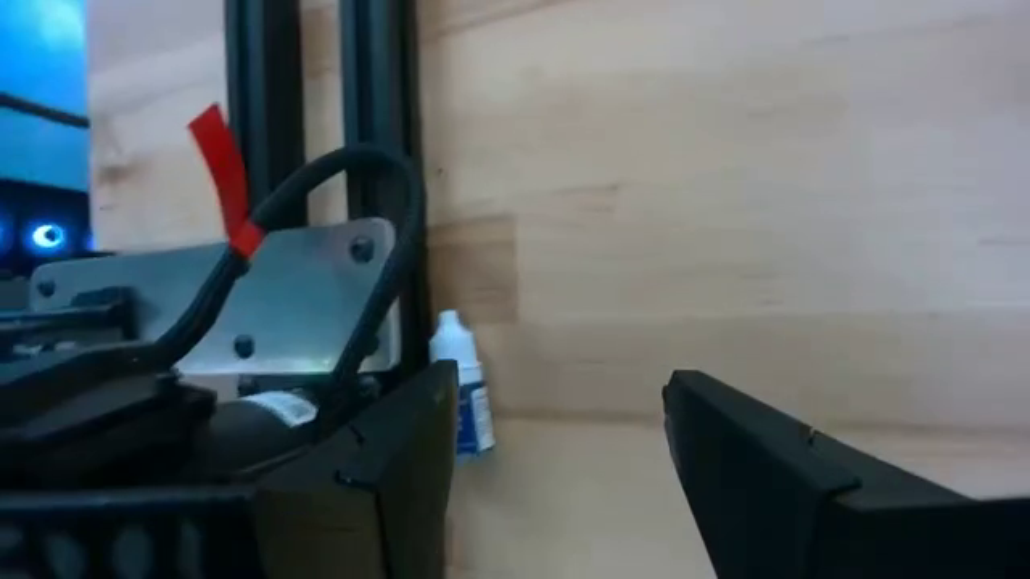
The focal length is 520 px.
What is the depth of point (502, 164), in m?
0.181
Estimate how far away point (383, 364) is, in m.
0.169
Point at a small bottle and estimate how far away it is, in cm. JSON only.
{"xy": [453, 344], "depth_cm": 17.4}
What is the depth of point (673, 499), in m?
0.164
